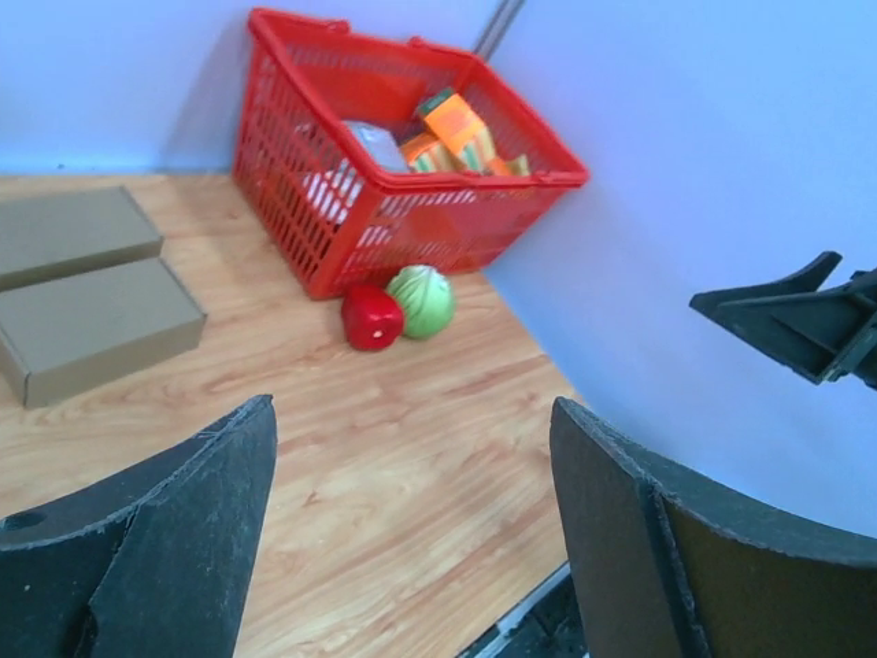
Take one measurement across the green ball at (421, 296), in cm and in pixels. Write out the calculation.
Physical size: about 9.7 cm
Edges: (410, 267), (435, 333)
Apparent size = sqrt((435 - 410)^2 + (333 - 267)^2) = 71 px
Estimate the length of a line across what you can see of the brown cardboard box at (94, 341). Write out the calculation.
Physical size: about 11.0 cm
Edges: (79, 274), (104, 381)
Apparent size = sqrt((104 - 79)^2 + (381 - 274)^2) = 110 px
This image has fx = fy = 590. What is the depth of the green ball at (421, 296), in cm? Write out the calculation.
Depth = focal length * physical size / apparent size = 590 * 9.7 / 71 = 80.6 cm
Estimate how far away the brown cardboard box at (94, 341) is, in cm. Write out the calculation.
Depth = focal length * physical size / apparent size = 590 * 11.0 / 110 = 59.0 cm
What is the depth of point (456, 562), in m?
0.65
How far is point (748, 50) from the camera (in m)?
0.75
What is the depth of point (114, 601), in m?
0.07
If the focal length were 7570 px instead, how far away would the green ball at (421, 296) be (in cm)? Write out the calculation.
Depth = focal length * physical size / apparent size = 7570 * 9.7 / 71 = 1034.2 cm
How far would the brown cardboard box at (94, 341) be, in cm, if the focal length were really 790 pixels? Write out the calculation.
Depth = focal length * physical size / apparent size = 790 * 11.0 / 110 = 79.0 cm
